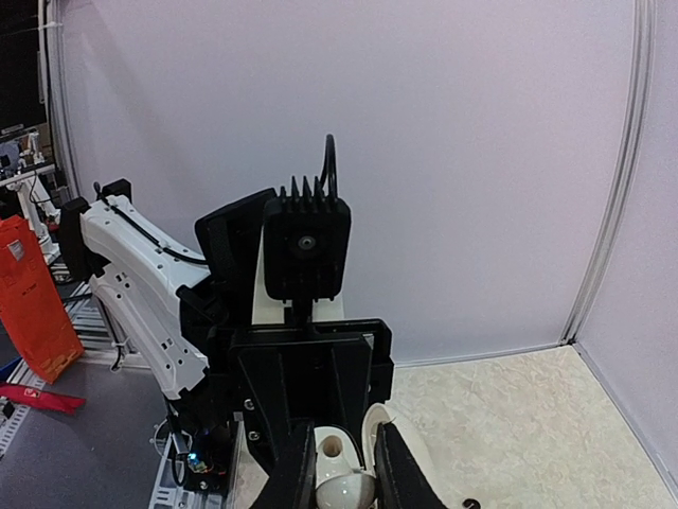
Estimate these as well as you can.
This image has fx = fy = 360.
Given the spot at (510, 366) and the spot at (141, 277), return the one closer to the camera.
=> the spot at (141, 277)
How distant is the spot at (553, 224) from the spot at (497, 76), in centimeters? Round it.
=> 30 centimeters
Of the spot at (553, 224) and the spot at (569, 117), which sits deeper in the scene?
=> the spot at (553, 224)
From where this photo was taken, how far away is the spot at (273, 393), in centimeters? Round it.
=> 14 centimeters
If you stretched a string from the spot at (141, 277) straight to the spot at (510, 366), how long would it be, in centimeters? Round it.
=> 67 centimeters
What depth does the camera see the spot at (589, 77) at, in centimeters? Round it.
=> 48 centimeters
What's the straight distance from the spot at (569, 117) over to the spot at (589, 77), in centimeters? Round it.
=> 9 centimeters
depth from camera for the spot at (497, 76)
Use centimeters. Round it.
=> 48 centimeters
